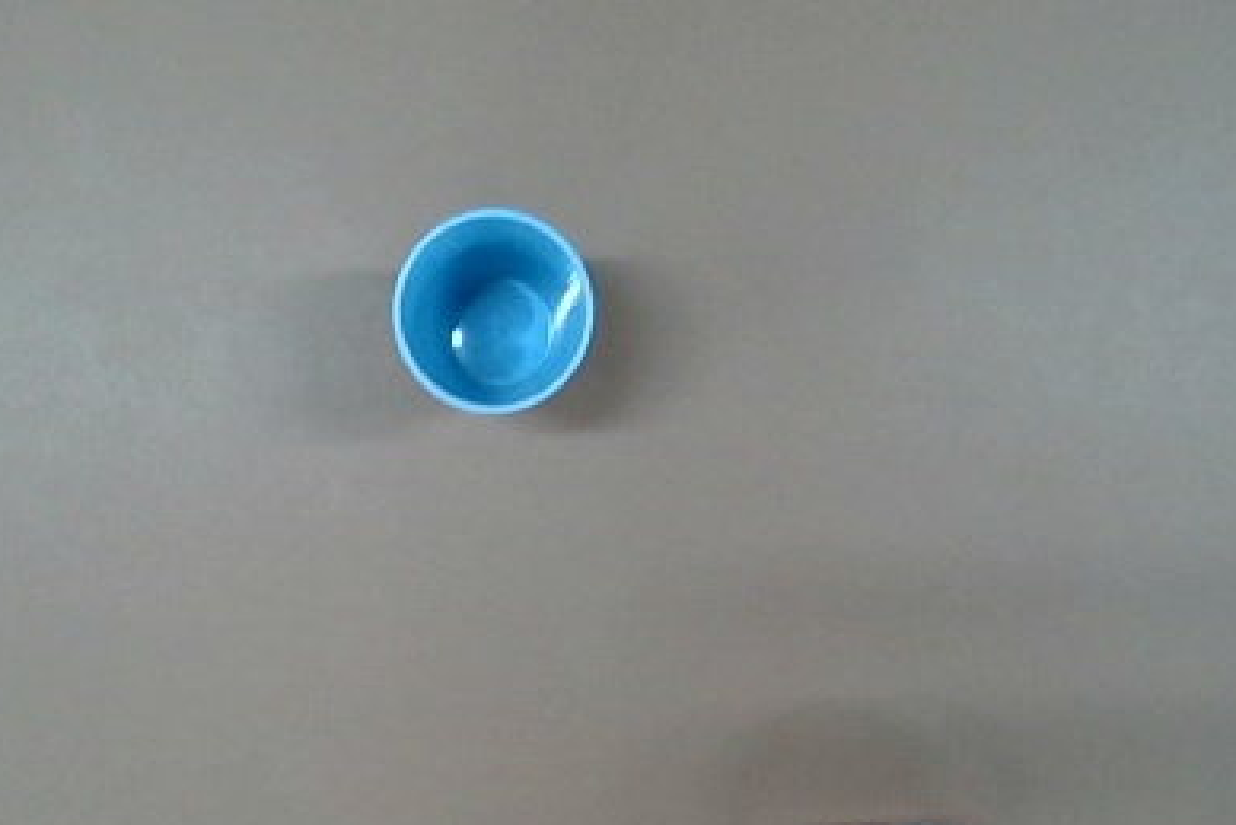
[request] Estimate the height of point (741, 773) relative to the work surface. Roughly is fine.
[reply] Its height is 0 mm.
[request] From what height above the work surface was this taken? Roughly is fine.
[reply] It's 623 mm up.
